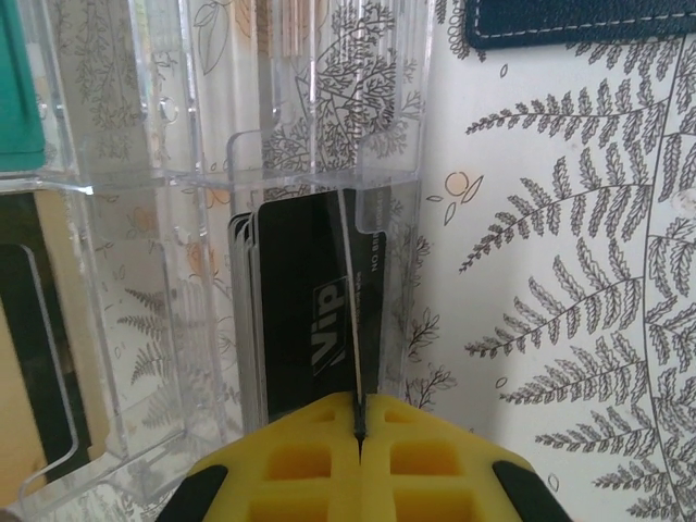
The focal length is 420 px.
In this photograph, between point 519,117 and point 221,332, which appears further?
point 221,332

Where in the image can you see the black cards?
(309, 317)

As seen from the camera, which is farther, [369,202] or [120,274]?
[120,274]

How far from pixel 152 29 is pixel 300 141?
86 mm

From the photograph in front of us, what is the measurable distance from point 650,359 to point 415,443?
87 millimetres

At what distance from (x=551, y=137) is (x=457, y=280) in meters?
0.051

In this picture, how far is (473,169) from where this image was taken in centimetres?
12.7

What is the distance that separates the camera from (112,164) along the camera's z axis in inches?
8.42

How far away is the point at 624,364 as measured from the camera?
0.122 meters

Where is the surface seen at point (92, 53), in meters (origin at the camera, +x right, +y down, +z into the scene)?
(-0.122, -0.098, 0.198)

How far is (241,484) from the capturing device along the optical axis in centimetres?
5.9

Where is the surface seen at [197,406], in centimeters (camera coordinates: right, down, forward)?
(-8.7, 8.1, 23.7)

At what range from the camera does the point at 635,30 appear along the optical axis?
96mm

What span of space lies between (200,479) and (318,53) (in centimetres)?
13.0

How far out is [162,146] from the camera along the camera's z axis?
7.55 inches

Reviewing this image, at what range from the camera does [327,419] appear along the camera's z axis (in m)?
0.080

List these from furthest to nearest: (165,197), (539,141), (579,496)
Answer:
(165,197), (579,496), (539,141)

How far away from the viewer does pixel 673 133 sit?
0.102 meters
